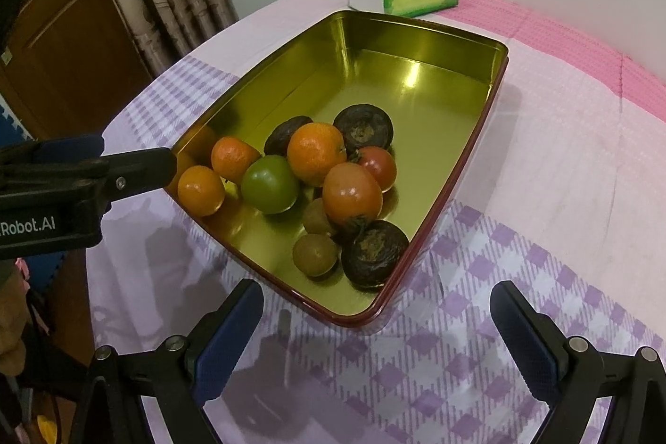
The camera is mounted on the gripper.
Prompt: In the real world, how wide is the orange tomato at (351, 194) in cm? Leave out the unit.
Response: 2.9

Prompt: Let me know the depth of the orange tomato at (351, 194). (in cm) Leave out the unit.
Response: 14.0

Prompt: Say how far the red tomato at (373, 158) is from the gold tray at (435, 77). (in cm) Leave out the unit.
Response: 13.0

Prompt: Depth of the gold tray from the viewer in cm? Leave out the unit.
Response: 24.4

